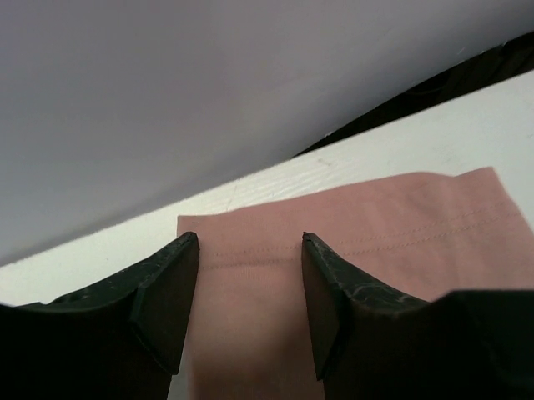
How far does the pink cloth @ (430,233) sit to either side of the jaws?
right by 85 millimetres
